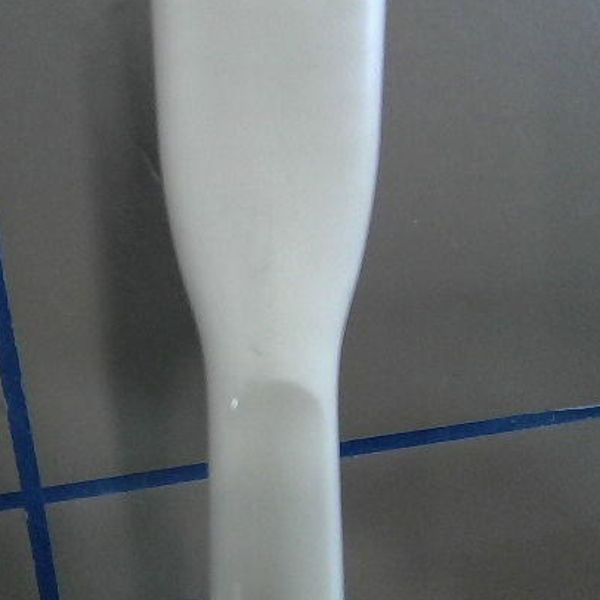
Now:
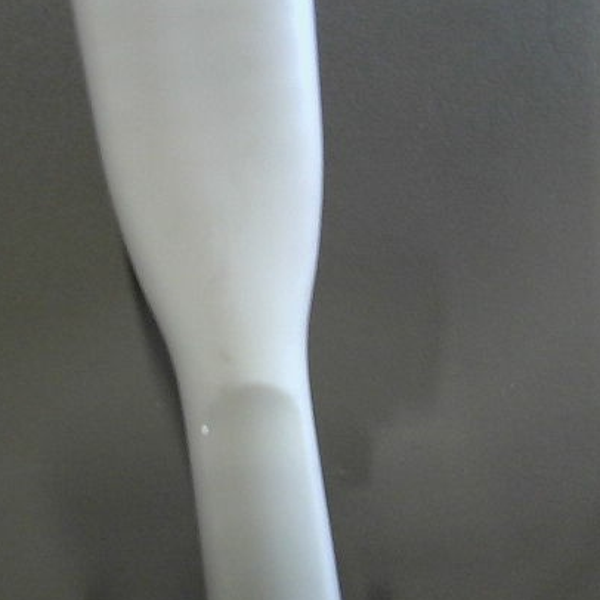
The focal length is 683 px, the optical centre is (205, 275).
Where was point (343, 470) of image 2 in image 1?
[457, 245]
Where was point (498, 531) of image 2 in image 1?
[536, 286]
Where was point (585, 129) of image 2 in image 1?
out of view
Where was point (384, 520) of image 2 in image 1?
[475, 277]
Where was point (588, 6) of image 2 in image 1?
out of view
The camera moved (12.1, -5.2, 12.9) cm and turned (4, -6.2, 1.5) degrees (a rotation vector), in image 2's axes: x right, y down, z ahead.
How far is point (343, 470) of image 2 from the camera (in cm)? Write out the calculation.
Same point in image 1: (457, 245)
Lens distortion: small
With the camera's turn undone = (457, 245) rotated by (-4, 6.2, -1.5) degrees = (544, 285)
Shift in x = 544 − 343 = 201 px
Pixels from centre = 544 − 205 = 339 px
Depth = (focal length × move right − pixels from centre × move ahead) ÷ shift = (683 × 12.1 − 339 × 12.9) ÷ 201 = (8264.3 − 4373.1) ÷ 201 = 3891.2 ÷ 201 = 19.4 cm
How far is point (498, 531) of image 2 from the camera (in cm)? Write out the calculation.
Same point in image 1: (536, 286)
Lens distortion: small
With the camera's turn undone = (536, 286) rotated by (-4, 6.2, -1.5) degrees = (635, 326)
Shift in y = 326 − 531 = -205 px
Pixels from centre = 326 − 275 = 51 px
Depth = (focal length × move down − pixels from centre × move ahead) ÷ shift = (683 × (-5.2) − 51 × 12.9) ÷ (-205) = (-3551.6 − 657.9) ÷ (-205) = -4209.5 ÷ (-205) = 20.5 cm
